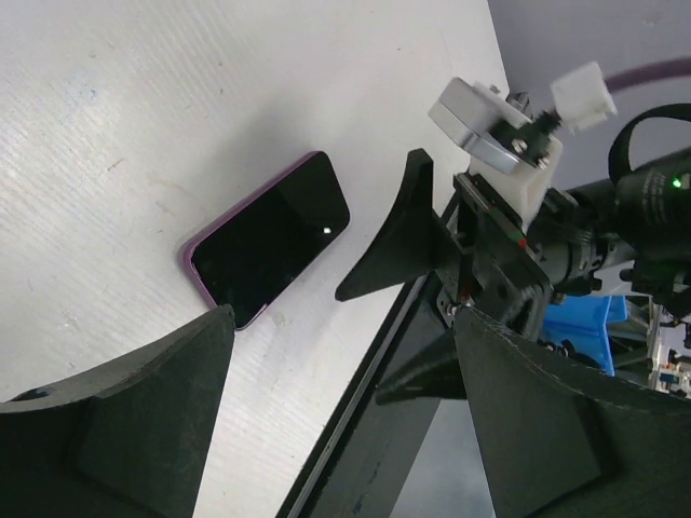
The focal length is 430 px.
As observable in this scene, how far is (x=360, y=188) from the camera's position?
38.1 centimetres

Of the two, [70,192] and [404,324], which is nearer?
[70,192]

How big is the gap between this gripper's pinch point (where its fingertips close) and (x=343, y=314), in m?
0.231

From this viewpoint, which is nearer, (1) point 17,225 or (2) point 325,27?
(1) point 17,225

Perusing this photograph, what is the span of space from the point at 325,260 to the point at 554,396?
0.286 m

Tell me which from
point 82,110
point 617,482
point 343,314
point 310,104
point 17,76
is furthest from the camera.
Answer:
point 343,314

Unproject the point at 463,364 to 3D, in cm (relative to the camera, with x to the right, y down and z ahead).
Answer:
(3.8, 3.2, 13.8)

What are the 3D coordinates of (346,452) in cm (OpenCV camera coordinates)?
(-0.2, 17.5, 39.5)

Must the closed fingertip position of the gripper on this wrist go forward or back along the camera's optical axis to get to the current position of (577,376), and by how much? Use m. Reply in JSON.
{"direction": "back", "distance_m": 0.066}

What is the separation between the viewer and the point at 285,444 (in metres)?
0.339

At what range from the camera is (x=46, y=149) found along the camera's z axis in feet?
0.664

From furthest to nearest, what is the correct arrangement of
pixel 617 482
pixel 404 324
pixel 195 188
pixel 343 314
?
pixel 404 324 > pixel 343 314 > pixel 195 188 > pixel 617 482

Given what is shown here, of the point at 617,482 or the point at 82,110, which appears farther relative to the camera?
the point at 82,110

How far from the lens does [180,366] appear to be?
0.103 metres

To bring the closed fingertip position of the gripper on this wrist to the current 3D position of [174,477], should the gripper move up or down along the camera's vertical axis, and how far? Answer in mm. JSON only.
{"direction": "down", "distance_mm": 33}

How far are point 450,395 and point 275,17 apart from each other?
281mm

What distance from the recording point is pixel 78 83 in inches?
8.26

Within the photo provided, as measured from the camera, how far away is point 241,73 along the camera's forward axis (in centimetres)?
27.9

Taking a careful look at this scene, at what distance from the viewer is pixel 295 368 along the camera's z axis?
0.340 metres

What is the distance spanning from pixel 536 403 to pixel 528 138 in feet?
0.472

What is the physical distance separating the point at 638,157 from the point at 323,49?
0.572 m

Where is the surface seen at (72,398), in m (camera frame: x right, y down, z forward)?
(-0.047, 0.023, 0.071)

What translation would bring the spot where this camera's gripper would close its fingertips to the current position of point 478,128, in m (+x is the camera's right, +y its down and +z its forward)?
(0.061, -0.079, 0.042)

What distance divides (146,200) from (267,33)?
0.146 m

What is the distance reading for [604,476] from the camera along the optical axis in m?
0.062

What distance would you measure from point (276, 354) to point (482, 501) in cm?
53.3

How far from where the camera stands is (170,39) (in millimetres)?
242
